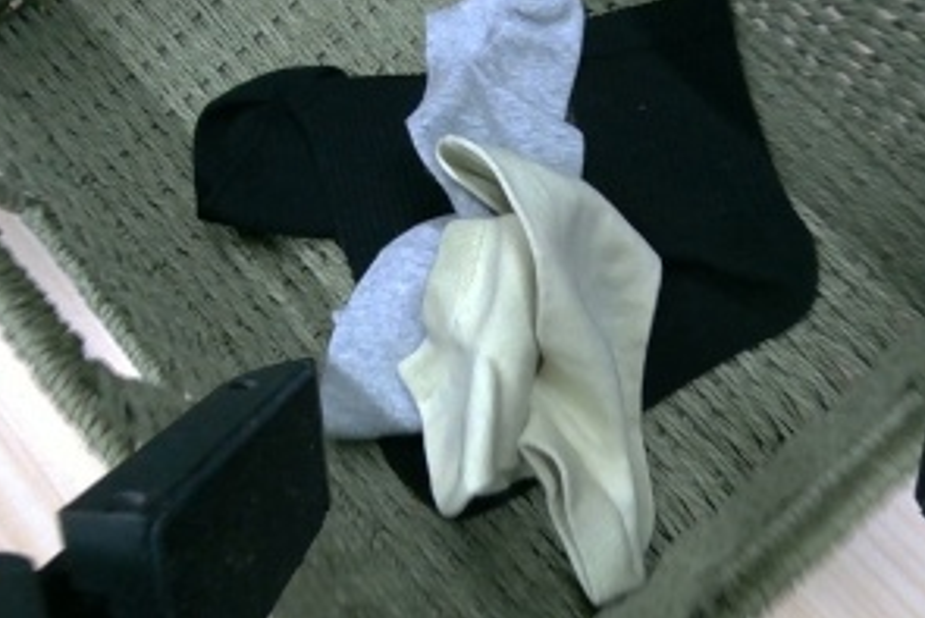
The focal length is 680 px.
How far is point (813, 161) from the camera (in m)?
0.275
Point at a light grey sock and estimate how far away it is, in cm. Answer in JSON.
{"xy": [506, 36], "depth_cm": 26.9}
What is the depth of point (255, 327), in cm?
28.3
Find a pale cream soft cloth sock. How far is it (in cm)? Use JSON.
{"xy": [581, 302], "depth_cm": 22.8}
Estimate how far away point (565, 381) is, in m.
0.228
